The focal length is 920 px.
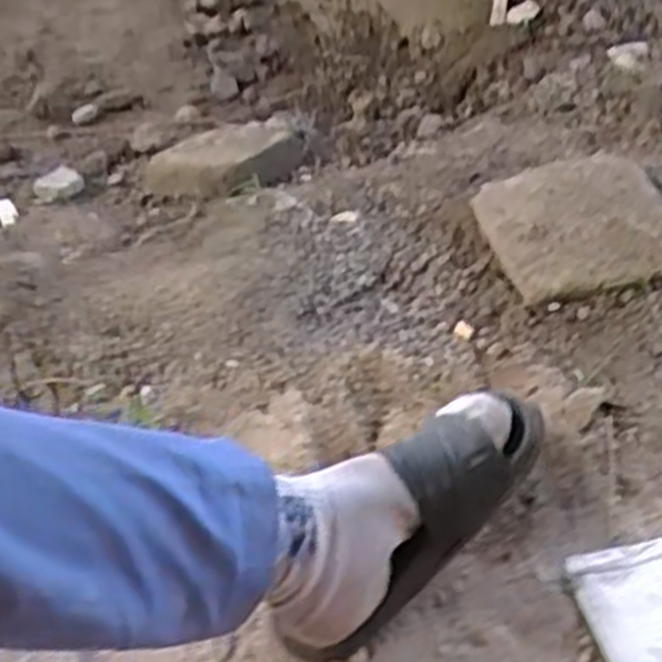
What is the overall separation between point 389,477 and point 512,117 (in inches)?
34.36

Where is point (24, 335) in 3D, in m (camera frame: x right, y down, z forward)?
(-0.323, 0.005, 0.974)

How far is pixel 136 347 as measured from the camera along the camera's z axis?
0.973 meters

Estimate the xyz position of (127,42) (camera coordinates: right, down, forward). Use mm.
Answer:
(-462, -657, 2108)

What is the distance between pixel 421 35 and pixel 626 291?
1.144 m

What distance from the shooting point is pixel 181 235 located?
1276 millimetres

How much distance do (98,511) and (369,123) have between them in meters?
1.288

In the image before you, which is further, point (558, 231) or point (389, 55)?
point (389, 55)

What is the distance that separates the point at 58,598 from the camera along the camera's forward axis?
51.5 cm

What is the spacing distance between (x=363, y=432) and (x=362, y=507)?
196mm

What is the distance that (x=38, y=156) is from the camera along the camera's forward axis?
1.785 meters

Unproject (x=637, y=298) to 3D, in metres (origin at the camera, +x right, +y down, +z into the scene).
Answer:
(0.326, -0.035, 0.975)

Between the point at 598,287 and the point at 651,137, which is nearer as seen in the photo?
the point at 598,287

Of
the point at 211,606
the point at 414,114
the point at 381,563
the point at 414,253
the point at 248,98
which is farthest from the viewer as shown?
the point at 248,98

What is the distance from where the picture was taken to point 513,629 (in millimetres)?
740

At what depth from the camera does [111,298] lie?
1052 millimetres

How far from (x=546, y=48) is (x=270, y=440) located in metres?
1.031

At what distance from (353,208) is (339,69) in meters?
0.933

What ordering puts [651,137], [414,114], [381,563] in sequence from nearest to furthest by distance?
[381,563] → [651,137] → [414,114]

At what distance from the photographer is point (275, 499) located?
67.0 cm

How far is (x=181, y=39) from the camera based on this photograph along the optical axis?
223.5 centimetres

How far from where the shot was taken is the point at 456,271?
3.482ft

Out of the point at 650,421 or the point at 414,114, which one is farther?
the point at 414,114
